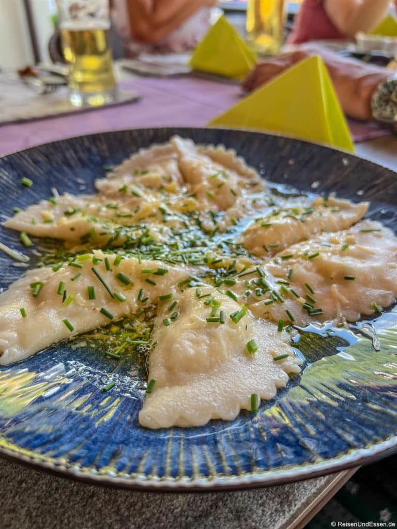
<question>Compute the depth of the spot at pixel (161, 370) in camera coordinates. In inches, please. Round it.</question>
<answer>14 in</answer>
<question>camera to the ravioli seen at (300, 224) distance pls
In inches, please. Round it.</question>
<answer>18 in</answer>
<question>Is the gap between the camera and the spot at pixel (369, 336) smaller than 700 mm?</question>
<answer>Yes</answer>
